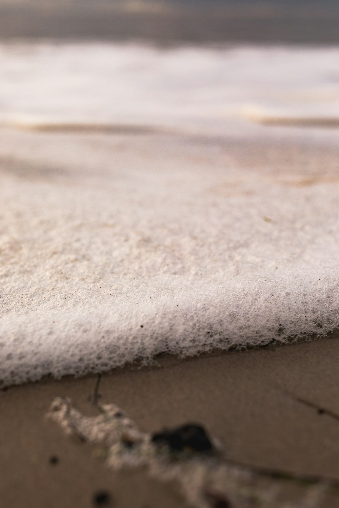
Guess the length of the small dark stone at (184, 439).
Roughly 3.7 cm
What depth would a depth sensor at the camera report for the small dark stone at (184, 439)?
Roughly 39.9 cm
